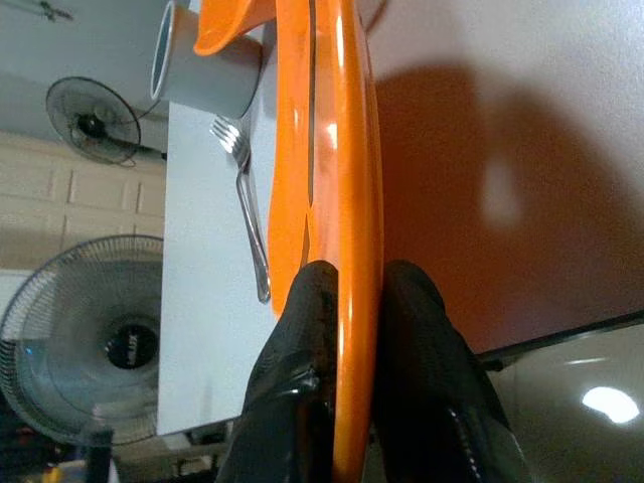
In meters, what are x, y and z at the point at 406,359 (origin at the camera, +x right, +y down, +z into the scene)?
(0.013, 0.019, 0.061)

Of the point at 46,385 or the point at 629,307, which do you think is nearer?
the point at 629,307

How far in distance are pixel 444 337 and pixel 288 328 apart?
2.6 centimetres

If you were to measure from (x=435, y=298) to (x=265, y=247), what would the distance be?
23.6cm

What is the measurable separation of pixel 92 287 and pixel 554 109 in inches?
36.13

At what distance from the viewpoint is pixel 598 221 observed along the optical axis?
0.345ft

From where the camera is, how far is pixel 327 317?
0.232 ft

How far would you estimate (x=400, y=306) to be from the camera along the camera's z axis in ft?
0.229

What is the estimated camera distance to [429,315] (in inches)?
2.68

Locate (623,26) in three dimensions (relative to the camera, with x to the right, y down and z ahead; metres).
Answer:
(0.078, -0.054, 0.103)

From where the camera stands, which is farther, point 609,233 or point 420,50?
point 420,50

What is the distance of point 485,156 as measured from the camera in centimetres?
13.8

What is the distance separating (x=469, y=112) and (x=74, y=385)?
94.0cm

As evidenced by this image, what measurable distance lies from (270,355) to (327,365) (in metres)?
0.011

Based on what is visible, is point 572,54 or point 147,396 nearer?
point 572,54

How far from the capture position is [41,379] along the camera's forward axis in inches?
31.89

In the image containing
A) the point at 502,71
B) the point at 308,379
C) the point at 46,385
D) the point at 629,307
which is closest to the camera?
the point at 308,379

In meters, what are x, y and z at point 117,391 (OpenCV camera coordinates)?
(-0.419, 0.323, 0.847)

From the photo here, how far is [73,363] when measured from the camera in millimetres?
826

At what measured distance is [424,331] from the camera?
0.065 metres

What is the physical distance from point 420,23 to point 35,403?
0.962 metres

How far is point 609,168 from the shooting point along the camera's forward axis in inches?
4.11

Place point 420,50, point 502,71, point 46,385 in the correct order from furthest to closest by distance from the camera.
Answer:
point 46,385 > point 420,50 > point 502,71
